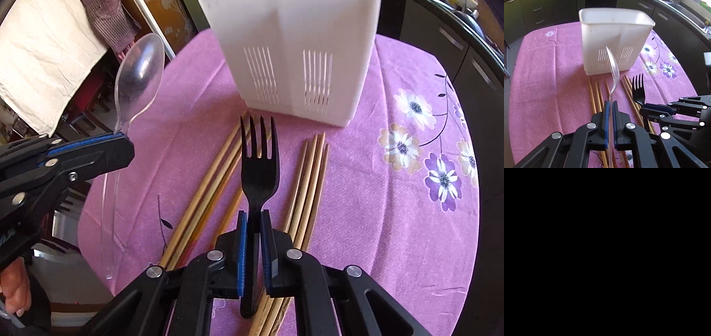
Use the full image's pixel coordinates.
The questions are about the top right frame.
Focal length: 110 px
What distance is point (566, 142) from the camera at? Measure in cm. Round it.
About 7 cm.
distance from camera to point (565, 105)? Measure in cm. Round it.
About 24 cm.
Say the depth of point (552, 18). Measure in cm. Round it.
About 135 cm.
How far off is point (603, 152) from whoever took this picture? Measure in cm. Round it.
About 20 cm.
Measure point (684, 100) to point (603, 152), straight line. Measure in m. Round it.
About 0.19 m.
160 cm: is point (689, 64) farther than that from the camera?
No.
